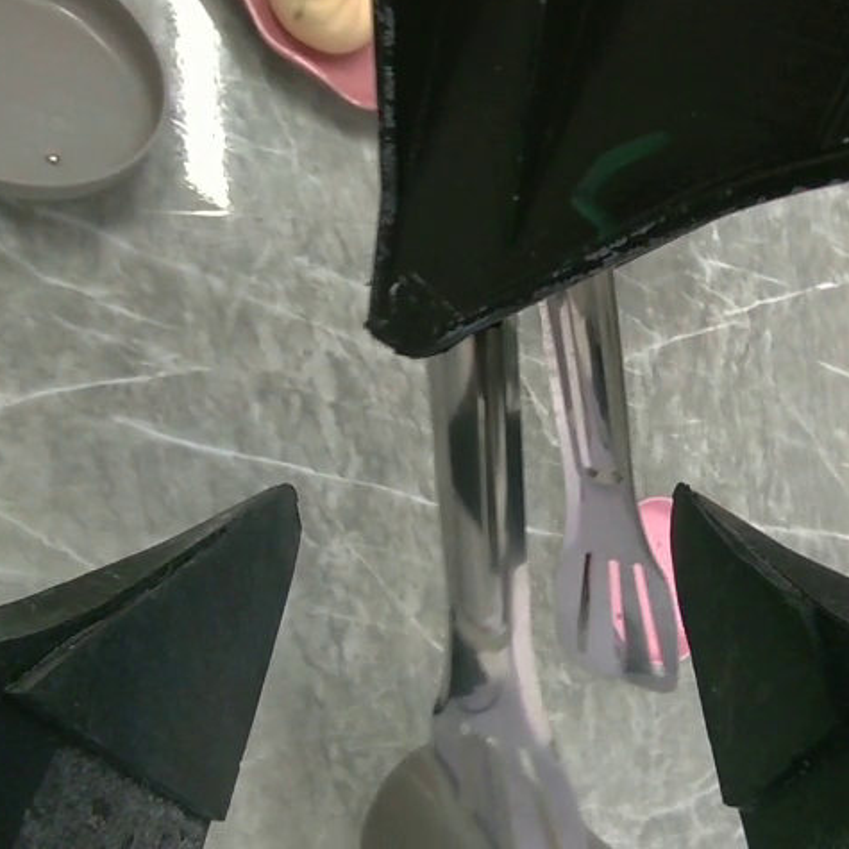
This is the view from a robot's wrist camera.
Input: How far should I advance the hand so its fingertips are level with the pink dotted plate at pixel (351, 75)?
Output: Close to 11.5 in.
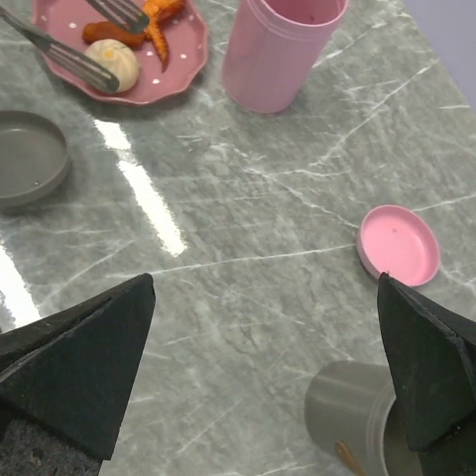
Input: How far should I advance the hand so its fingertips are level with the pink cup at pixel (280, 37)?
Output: Close to 12.3 in.
